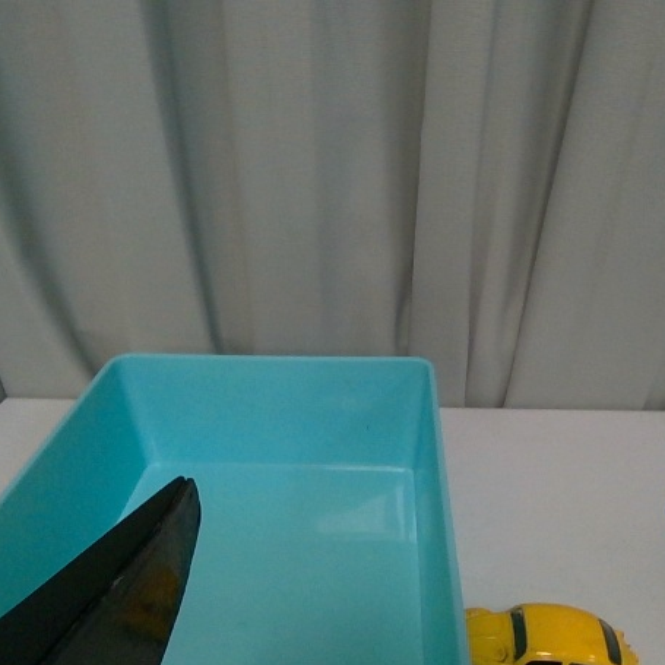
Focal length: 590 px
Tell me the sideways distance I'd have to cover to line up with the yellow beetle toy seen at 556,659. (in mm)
Right by 86 mm.
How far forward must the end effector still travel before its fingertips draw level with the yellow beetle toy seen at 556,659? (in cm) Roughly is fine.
10 cm.
